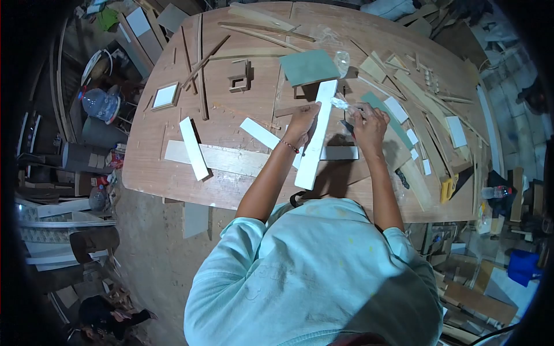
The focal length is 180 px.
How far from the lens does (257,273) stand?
0.633ft

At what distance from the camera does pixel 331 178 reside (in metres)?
0.566

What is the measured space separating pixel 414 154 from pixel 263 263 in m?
0.677

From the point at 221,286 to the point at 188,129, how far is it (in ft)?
1.974

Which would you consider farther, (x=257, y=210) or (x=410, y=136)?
(x=410, y=136)

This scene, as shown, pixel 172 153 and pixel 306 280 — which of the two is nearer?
pixel 306 280

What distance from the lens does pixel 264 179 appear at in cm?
35.2

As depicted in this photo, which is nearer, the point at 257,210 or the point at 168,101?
the point at 257,210

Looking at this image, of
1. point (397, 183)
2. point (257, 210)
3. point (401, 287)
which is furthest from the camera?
point (397, 183)

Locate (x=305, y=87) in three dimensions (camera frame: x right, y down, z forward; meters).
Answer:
(0.070, -0.342, 0.601)

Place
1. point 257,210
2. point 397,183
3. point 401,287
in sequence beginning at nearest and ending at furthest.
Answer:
1. point 401,287
2. point 257,210
3. point 397,183

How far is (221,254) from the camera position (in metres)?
0.226

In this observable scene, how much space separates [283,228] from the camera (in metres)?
0.273

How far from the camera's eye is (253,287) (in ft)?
0.587

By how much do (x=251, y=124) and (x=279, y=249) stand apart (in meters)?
0.492

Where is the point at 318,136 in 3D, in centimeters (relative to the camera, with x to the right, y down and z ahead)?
(6.9, -9.2, 37.0)

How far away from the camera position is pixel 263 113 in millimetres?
608

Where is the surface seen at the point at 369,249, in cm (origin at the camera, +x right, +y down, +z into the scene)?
(13.4, 11.3, 24.8)

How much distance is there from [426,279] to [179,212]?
5.610ft

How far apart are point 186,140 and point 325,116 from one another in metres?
0.512

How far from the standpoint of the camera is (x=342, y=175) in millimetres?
565

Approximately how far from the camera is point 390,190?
33.5 centimetres

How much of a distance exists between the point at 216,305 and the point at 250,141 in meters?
0.533
